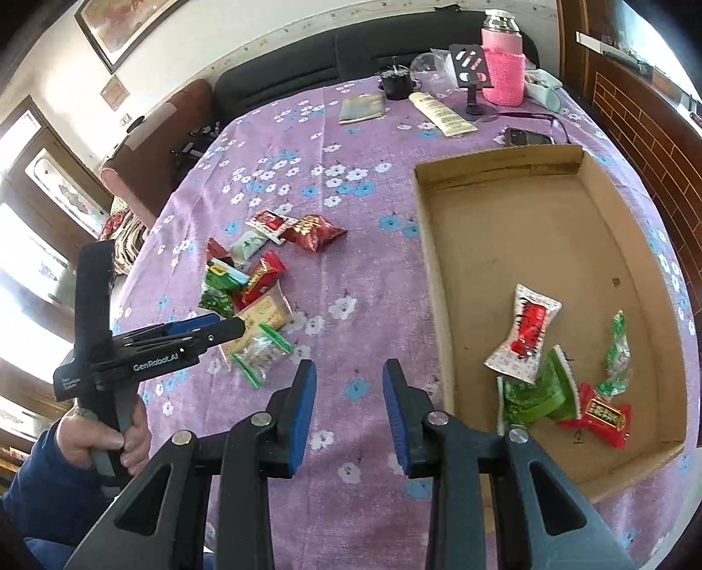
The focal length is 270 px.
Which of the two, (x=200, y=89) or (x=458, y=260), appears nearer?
(x=458, y=260)

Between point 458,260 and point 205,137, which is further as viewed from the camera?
point 205,137

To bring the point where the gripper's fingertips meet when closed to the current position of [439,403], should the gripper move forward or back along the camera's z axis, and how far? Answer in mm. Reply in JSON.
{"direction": "forward", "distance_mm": 49}

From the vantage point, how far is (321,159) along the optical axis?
1.192ft

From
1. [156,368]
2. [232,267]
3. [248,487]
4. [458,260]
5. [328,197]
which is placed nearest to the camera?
[248,487]

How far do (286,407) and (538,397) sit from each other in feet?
0.488

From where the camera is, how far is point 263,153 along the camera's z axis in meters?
0.445

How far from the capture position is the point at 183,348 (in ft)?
0.508

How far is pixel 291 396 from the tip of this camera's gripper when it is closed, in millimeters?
44

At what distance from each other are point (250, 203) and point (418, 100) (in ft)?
1.065

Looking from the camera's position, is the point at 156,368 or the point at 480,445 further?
the point at 156,368

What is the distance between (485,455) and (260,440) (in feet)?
0.218

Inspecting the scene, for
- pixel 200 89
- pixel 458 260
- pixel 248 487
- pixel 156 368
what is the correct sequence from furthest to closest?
pixel 200 89 > pixel 458 260 > pixel 156 368 > pixel 248 487

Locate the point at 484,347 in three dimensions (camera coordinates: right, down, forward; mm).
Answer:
(101, 38, 182)

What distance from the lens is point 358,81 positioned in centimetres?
50.4

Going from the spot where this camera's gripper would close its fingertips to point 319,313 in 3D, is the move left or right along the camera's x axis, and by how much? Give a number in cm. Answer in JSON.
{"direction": "left", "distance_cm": 2.9}

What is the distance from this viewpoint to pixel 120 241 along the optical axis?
57.50 inches

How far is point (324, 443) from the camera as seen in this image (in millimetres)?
192

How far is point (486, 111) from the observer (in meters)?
0.329

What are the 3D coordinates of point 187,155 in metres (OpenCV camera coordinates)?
(-0.880, -0.767, 1.121)

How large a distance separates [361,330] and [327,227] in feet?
0.375

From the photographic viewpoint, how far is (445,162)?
225 millimetres

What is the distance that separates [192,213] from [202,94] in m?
1.561

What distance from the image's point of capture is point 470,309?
0.199m

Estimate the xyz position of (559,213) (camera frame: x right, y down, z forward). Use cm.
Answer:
(20.5, -8.1, 19.5)

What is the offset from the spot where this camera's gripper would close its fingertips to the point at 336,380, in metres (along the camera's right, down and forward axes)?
(-0.012, 0.033, 0.085)

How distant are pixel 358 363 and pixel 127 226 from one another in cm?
228.3
